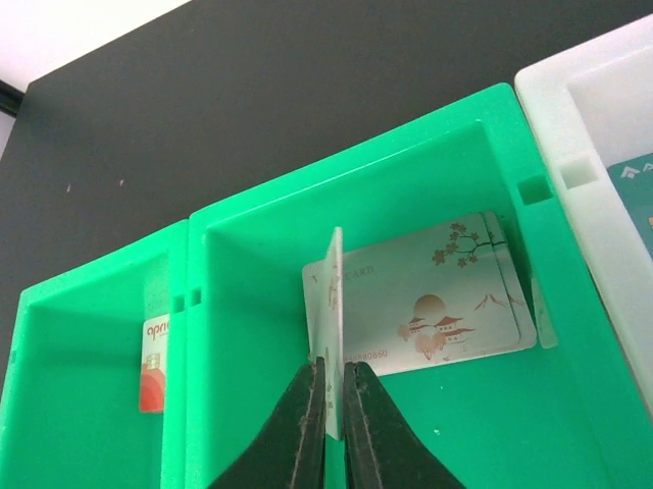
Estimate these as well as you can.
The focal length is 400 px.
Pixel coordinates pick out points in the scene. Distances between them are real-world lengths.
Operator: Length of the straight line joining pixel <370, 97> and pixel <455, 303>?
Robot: 139 mm
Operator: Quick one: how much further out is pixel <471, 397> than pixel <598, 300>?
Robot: Around 74 mm, I think.
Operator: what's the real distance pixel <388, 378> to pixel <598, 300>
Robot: Around 108 mm.
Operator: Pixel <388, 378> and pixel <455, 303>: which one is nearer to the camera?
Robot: Looks like pixel <455, 303>.
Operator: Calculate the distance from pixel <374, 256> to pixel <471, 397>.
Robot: They're about 69 mm apart.
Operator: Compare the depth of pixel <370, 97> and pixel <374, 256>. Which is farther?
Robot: Pixel <370, 97> is deeper.
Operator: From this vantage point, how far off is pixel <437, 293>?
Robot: That's 157 mm.
